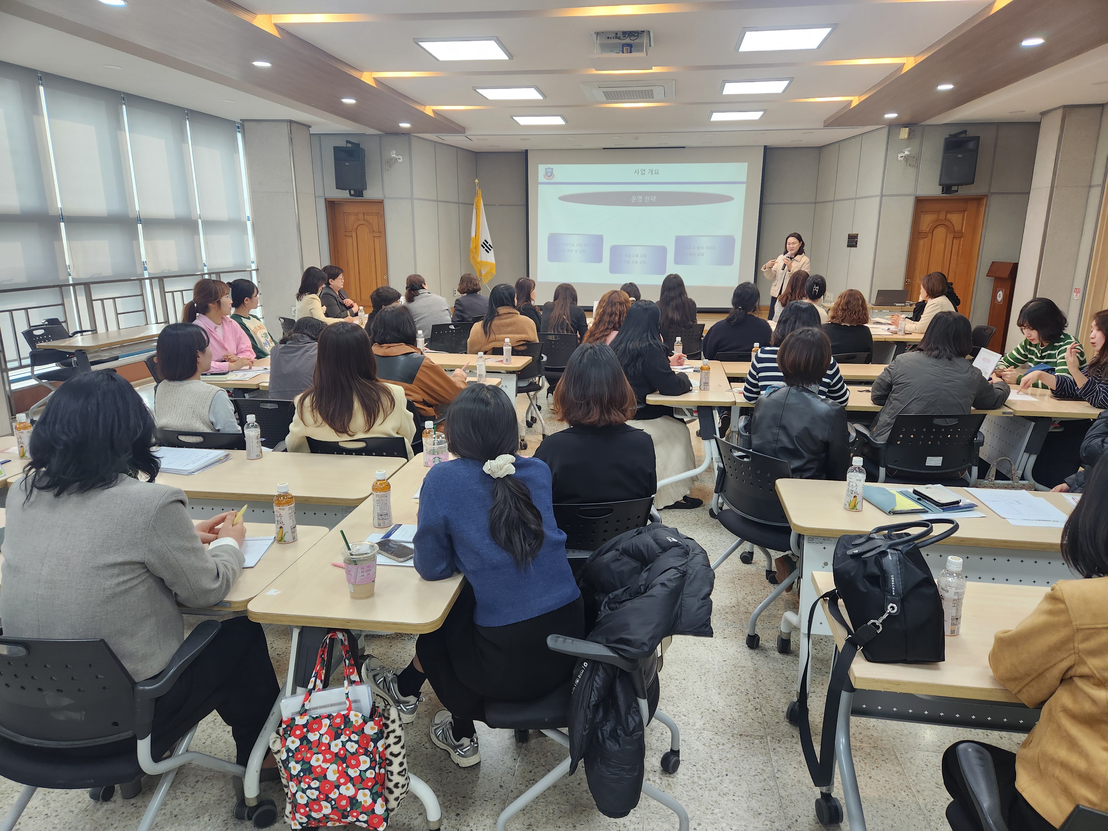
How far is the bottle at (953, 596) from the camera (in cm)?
176.5
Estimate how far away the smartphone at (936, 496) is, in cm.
256.5
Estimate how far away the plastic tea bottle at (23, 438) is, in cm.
318.5
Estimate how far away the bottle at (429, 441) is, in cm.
302.1
